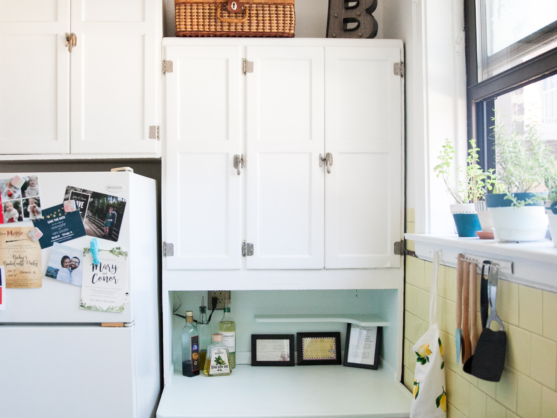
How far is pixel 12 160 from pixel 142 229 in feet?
2.21

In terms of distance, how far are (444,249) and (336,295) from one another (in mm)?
813

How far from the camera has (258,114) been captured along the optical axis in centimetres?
198

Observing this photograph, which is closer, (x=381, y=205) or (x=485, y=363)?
(x=485, y=363)

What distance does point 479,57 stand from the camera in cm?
188

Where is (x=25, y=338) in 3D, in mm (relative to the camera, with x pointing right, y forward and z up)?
(-878, 1455, -451)

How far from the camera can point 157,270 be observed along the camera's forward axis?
2013mm

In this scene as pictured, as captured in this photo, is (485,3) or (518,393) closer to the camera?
(518,393)

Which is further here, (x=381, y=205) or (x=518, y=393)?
(x=381, y=205)

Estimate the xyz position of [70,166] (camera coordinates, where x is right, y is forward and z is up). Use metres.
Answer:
(-1.09, 2.22, 0.22)

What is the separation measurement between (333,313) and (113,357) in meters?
1.21

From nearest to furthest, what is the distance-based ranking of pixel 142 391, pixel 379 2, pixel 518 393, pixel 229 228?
pixel 518 393, pixel 142 391, pixel 229 228, pixel 379 2

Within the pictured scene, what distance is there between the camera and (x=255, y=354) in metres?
2.25

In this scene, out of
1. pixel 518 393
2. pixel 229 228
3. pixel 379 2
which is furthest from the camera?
pixel 379 2

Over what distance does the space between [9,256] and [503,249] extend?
1.53 metres

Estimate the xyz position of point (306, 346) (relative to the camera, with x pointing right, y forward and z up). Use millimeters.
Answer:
(138, 2284, -701)

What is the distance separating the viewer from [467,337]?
1.40 metres

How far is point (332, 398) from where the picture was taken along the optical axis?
6.20 feet

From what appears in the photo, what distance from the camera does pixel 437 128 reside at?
192cm

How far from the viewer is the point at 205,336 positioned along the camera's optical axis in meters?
2.27

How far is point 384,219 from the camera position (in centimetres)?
207

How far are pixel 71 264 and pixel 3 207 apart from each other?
307 mm

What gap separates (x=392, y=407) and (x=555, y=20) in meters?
1.48
